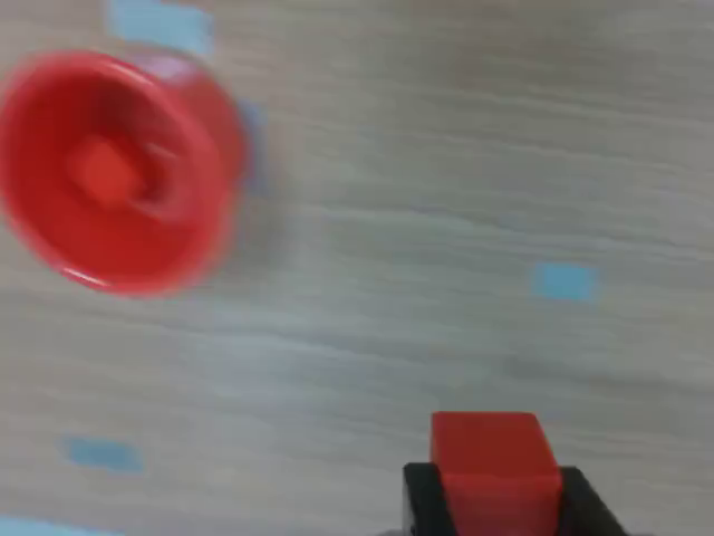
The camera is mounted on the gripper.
What's the depth to the spot at pixel (136, 159) in cm? No need to be exact. Write numbers in words.
thirty-two centimetres
Checking: how far is the spot at pixel (117, 47) from my camera right now in cm? No need to be exact. Write numbers in words.
thirty-two centimetres
Identify whichever of the spot at pixel (343, 432) and the spot at pixel (22, 107) lies farther from the camera.
the spot at pixel (343, 432)
Can you measure the spot at pixel (136, 159) to the spot at pixel (363, 176) in cm? No need to be exact. Write numbers in words.
eleven centimetres
